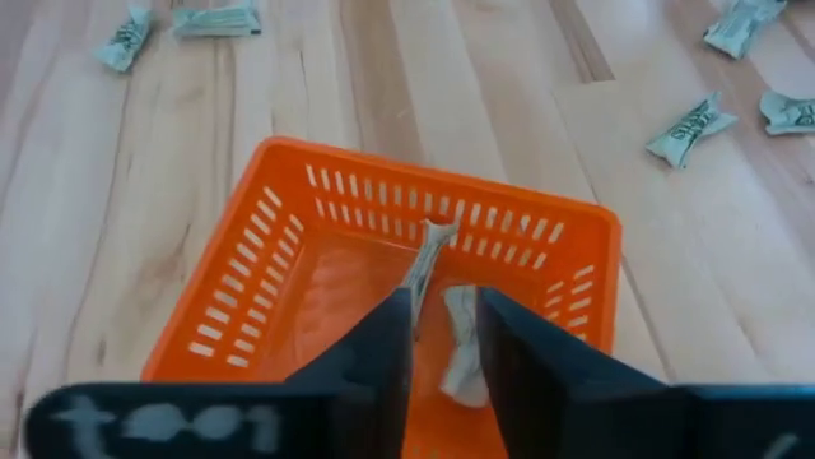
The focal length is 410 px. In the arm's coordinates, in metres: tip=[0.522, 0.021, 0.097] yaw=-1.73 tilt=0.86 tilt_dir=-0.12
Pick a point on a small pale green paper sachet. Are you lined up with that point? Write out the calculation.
Small pale green paper sachet: at (787, 112)
Spot straight below the gripper: (443, 368)
Offset right in the image ≈ 0.208 m
Offset up in the image ≈ 0.142 m
Image right, in the arm's axes = (cos(yaw), sin(yaw)) = (cos(-1.73), sin(-1.73)) = (-0.159, -0.987)
Image up, in the arm's axes = (-sin(yaw), cos(yaw)) = (0.987, -0.159)
Move = offset right * image right + offset up * image up = 0.208 * (-0.159, -0.987) + 0.142 * (0.987, -0.159) = (0.107, -0.228) m
New position = tip + move = (0.522, 0.021) + (0.107, -0.228) = (0.629, -0.207) m
Length of the move = sqrt(0.107^2 + (-0.228)^2) = 0.252 m
Lined up (within 0.02 m)? 0.252 >= 0.02, so no
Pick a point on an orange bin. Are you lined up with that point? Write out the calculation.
Orange bin: at (315, 242)
Spot straight below the gripper: (443, 368)
Offset right in the image ≈ -0.064 m
Offset up in the image ≈ 0.066 m
Image right, in the arm's axes = (cos(yaw), sin(yaw)) = (cos(-1.73), sin(-1.73)) = (-0.159, -0.987)
Image up, in the arm's axes = (-sin(yaw), cos(yaw)) = (0.987, -0.159)
Move = offset right * image right + offset up * image up = -0.064 * (-0.159, -0.987) + 0.066 * (0.987, -0.159) = (0.075, 0.053) m
New position = tip + move = (0.522, 0.021) + (0.075, 0.053) = (0.597, 0.074) m
Length of the move = sqrt(0.075^2 + 0.053^2) = 0.092 m
Lined up (within 0.02 m)? 0.092 >= 0.02, so no
